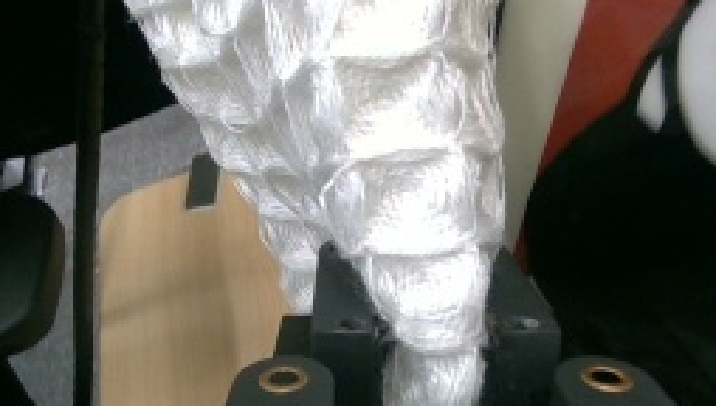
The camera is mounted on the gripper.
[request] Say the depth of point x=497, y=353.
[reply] 7.7 cm
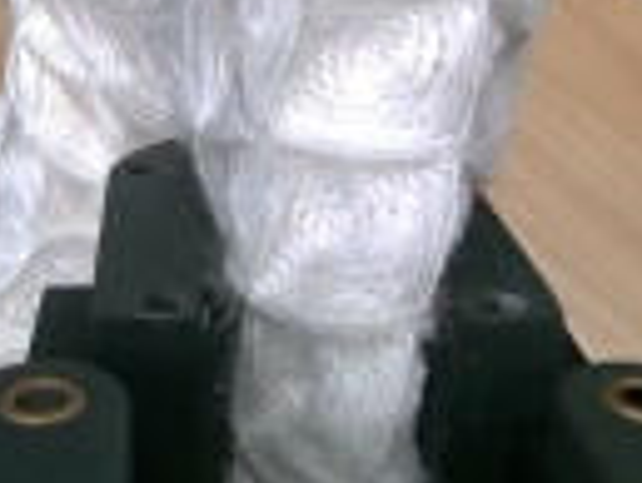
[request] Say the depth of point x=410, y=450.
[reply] 8.3 cm
